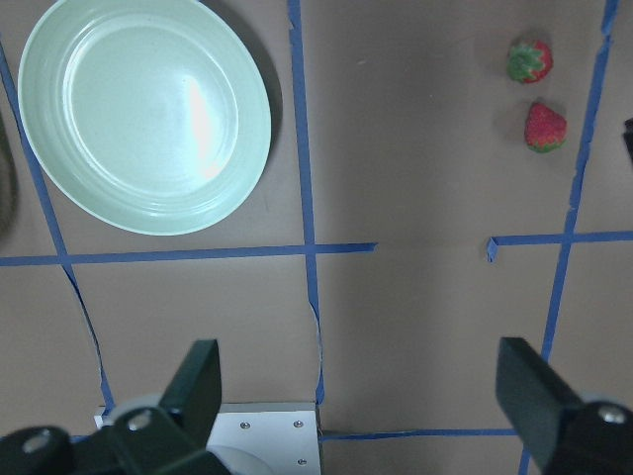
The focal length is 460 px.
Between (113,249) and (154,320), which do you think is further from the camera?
(154,320)

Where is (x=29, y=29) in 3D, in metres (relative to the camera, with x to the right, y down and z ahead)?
(-0.231, -0.162, 0.359)

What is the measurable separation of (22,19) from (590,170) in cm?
48.0

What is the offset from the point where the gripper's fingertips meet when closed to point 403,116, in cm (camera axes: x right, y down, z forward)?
(5.4, -13.7, 22.3)

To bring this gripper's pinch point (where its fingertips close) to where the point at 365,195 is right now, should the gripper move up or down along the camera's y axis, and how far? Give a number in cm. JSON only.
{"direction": "up", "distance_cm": 7.5}

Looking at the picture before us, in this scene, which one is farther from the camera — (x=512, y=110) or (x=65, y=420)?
(x=65, y=420)

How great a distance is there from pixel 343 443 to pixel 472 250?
281 mm

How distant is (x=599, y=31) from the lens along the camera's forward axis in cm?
35.2

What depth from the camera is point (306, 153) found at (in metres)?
0.397

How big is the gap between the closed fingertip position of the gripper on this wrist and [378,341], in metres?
0.332

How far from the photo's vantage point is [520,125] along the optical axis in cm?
38.3

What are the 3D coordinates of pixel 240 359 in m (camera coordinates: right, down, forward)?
(-0.089, 0.132, 0.494)

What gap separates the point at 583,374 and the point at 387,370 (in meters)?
0.209

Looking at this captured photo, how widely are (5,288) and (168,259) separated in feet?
0.570

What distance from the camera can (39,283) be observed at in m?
0.458

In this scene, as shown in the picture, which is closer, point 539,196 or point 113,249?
point 539,196

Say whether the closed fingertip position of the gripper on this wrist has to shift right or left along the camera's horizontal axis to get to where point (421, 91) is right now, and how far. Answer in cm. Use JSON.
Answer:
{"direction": "right", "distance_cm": 6.7}

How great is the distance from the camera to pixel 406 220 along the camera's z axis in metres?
0.421

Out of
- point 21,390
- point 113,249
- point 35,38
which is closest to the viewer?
point 35,38

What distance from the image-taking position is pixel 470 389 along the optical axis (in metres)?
0.505

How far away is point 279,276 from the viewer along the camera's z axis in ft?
1.474

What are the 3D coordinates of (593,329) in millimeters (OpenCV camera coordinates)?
(274, 95, 468)

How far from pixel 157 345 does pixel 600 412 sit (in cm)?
46.1

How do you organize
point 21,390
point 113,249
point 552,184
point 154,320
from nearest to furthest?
point 552,184 → point 113,249 → point 154,320 → point 21,390

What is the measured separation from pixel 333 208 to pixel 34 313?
0.329m

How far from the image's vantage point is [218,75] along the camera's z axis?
0.364 meters

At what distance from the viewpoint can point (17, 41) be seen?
0.363 meters
